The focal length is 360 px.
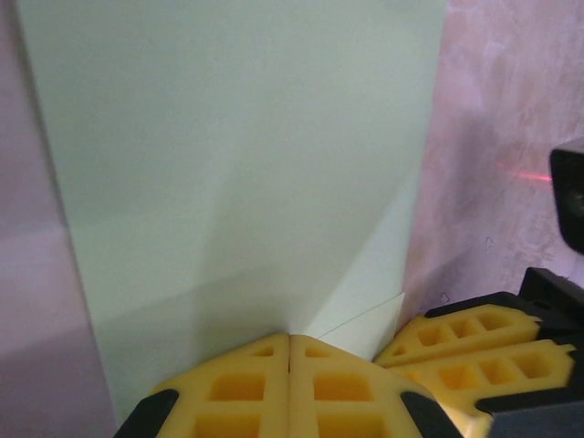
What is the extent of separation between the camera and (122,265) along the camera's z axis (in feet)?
0.196

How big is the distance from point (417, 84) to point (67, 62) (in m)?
0.094

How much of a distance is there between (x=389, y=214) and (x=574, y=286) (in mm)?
98

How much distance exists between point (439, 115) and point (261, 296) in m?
0.088

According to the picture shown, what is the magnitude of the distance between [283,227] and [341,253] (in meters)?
0.026

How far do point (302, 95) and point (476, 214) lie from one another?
13.3 cm

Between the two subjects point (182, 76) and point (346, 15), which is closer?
point (182, 76)

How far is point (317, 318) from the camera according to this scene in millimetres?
102

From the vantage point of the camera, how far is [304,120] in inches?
3.13

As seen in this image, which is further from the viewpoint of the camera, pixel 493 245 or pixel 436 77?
pixel 493 245

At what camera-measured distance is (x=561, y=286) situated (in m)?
0.147

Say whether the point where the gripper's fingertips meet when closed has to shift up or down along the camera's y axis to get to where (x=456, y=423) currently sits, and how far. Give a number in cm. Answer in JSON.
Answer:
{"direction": "down", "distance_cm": 2.5}

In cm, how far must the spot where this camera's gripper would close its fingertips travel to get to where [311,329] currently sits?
1.1

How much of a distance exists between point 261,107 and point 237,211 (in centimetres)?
2.1

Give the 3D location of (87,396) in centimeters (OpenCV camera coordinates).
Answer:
(-3.4, 3.0, 6.1)

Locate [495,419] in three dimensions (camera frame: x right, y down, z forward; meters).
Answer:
(0.059, 0.056, 0.100)

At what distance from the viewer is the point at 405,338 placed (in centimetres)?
14.0

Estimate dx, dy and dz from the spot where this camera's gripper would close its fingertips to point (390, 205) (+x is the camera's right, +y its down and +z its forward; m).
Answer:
(0.032, -0.039, 0.020)

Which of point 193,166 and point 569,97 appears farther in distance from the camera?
point 569,97

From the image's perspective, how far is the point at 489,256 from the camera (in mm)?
207

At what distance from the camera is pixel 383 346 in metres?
0.139

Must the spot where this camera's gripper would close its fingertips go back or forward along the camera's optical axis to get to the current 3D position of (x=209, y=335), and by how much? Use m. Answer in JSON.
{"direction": "back", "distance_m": 0.017}

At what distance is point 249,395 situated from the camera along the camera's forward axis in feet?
0.240

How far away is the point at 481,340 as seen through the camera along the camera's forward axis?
0.126m

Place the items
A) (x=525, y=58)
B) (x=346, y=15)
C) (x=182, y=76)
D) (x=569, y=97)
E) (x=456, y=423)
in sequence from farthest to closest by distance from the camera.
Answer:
(x=569, y=97), (x=525, y=58), (x=456, y=423), (x=346, y=15), (x=182, y=76)

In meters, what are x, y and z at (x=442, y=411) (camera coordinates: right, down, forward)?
(0.026, 0.031, 0.058)

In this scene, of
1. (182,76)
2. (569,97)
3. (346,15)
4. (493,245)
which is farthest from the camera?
(569,97)
